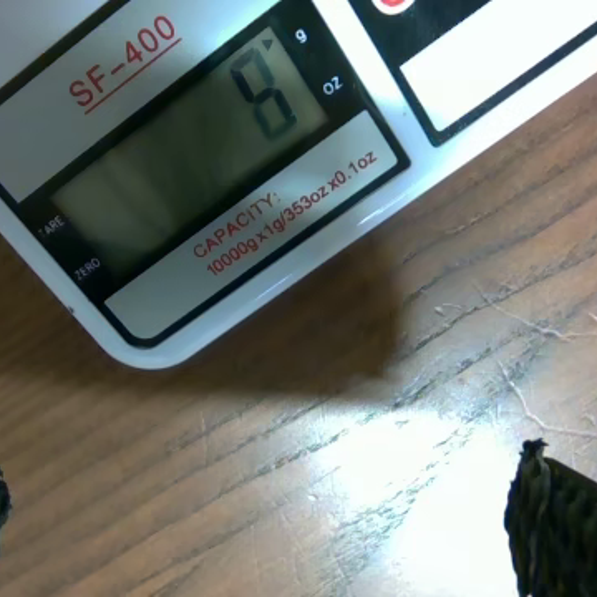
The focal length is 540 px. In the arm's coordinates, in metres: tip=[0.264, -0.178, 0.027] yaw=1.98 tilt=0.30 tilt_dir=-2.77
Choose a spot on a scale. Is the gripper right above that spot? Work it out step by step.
Scale: at (181, 140)
Going straight down, the gripper lands at: (254, 412)
Offset right in the image ≈ -0.015 m
Offset up in the image ≈ 0.062 m
Image right, in the arm's axes = (cos(yaw), sin(yaw)) = (cos(1.98), sin(1.98)) = (-0.398, 0.917)
Image up, in the arm's axes = (-sin(yaw), cos(yaw)) = (-0.917, -0.398)
Move = offset right * image right + offset up * image up = -0.015 * (-0.398, 0.917) + 0.062 * (-0.917, -0.398) = (-0.051, -0.038) m
Goal = tip + move = (0.264, -0.178) + (-0.051, -0.038) = (0.213, -0.216) m
Length of the move = sqrt((-0.051)^2 + (-0.038)^2) = 0.064 m
Lined up (within 0.02 m)? 0.064 >= 0.02, so no
